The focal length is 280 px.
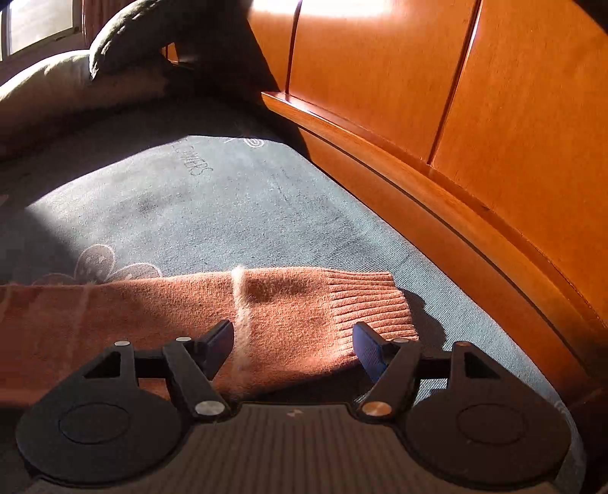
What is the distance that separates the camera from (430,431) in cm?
4.8

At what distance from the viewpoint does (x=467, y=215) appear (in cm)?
20.2

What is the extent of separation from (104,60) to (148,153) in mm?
350

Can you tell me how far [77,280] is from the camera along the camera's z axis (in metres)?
0.205

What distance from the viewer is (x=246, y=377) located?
0.155 meters

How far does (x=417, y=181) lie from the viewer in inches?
9.23

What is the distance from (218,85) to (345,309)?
579 millimetres

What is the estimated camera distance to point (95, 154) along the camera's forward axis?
37.0cm

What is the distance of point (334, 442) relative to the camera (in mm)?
48

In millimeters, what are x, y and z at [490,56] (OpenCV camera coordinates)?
(151, -158, 133)

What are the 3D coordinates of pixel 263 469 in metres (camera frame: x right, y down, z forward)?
(-0.005, 0.037, 0.041)

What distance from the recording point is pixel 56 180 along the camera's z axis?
0.317 meters

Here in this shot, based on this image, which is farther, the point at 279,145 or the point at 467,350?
the point at 279,145

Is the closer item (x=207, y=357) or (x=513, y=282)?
(x=207, y=357)

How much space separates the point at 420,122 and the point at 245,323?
0.227 metres

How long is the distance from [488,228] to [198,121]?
0.478 metres

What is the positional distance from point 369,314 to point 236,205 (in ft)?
0.562

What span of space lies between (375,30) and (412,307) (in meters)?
0.273

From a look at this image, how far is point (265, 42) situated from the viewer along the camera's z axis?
364 mm

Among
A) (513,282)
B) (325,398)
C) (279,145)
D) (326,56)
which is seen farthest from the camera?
(279,145)

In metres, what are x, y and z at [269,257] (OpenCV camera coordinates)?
(-0.020, -0.004, 0.234)

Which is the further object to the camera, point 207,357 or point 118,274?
point 118,274

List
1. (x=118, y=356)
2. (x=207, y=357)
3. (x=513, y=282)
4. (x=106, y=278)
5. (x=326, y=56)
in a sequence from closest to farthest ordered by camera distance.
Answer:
1. (x=118, y=356)
2. (x=207, y=357)
3. (x=513, y=282)
4. (x=106, y=278)
5. (x=326, y=56)
